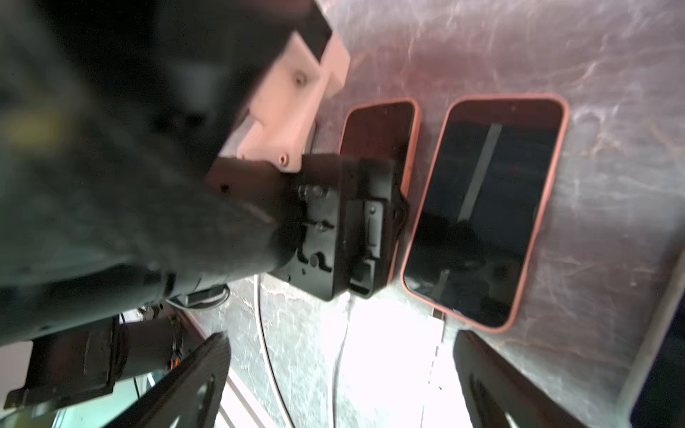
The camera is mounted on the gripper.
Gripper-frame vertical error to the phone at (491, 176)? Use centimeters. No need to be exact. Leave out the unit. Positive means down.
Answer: -3
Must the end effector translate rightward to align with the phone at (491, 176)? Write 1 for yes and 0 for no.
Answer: 1
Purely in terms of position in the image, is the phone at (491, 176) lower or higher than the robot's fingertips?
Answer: higher
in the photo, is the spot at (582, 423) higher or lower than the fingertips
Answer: lower
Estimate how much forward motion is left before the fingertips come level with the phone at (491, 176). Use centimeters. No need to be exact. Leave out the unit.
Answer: 10
